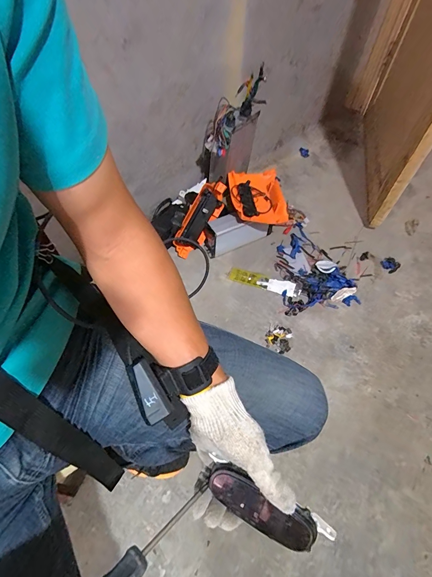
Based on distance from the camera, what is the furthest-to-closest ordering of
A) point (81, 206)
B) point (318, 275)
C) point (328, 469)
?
point (318, 275)
point (328, 469)
point (81, 206)

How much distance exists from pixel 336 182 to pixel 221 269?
2.545ft

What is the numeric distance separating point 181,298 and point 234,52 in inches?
35.88

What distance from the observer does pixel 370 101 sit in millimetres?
1666

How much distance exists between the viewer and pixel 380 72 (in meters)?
1.501

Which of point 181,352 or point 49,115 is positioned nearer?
point 49,115

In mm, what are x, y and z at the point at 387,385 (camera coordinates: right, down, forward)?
(477, 269, 856)

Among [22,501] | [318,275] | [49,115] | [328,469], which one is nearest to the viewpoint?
[49,115]

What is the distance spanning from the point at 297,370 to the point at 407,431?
555 millimetres

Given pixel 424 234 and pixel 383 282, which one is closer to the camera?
pixel 383 282

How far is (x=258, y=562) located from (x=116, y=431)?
513 millimetres

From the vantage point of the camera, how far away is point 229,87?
95.3 centimetres

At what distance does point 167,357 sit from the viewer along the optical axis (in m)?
0.344

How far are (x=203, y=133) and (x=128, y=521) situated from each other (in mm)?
1104

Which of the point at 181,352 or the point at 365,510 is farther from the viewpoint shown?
the point at 365,510

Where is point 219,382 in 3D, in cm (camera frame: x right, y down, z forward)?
(0.4, 10.8, 35.6)

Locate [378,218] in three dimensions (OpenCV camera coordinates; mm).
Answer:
(627, -271, 1190)

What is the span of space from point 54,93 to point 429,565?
99.0cm

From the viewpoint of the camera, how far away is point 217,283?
1.009 metres

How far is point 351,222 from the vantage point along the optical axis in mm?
1259

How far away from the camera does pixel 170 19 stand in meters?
0.698

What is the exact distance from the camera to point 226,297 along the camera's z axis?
98.1 cm

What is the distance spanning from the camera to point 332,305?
3.273 ft
